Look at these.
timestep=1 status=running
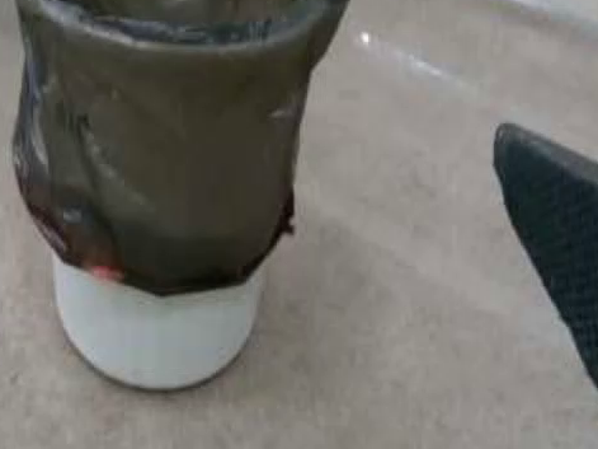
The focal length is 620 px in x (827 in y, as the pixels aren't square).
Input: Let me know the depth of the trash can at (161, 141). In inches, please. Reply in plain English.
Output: Estimated at 16.2 inches.
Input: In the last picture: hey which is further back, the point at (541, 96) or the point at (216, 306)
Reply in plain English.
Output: Probably the point at (541, 96).
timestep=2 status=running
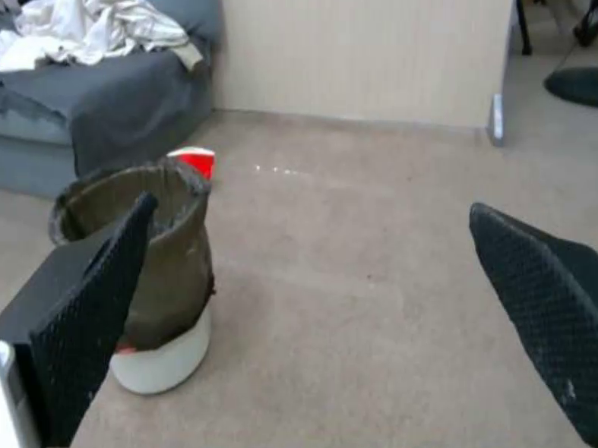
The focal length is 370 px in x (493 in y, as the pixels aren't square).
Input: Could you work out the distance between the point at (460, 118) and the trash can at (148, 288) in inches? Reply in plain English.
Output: Around 53.6 inches, point to point.
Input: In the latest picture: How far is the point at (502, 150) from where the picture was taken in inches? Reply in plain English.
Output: Depth: 53.1 inches.
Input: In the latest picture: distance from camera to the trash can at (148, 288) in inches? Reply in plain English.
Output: That's 22.5 inches.
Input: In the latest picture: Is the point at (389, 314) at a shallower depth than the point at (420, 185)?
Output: yes
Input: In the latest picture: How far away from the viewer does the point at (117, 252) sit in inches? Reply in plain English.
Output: I'd say 3.5 inches.
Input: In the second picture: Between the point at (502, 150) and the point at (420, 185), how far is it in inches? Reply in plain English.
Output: I get 15.2 inches.
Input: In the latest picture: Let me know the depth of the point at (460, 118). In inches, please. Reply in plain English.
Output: It's roughly 60.0 inches from the lens.
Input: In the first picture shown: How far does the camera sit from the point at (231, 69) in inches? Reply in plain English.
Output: Looks like 15.5 inches.
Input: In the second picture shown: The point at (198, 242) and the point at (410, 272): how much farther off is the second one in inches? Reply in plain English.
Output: The point at (410, 272) is 10.6 inches farther back.
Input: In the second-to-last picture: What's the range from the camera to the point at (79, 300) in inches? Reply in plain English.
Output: 19.8 inches.
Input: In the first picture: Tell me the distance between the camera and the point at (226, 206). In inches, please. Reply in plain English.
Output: Around 18.0 inches.
